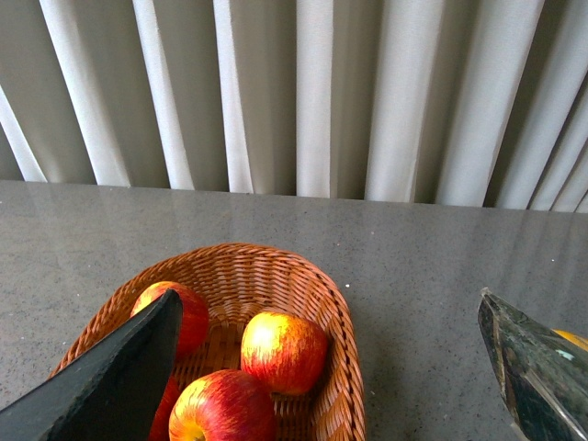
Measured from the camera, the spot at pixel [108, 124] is 653 millimeters away.
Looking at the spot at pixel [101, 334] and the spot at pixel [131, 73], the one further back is the spot at pixel [131, 73].
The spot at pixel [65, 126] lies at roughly 699 millimeters from the camera.
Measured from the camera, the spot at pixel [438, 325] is 419 millimeters away.
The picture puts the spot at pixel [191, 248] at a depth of 551 millimeters.
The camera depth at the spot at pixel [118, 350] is 73 millimeters.
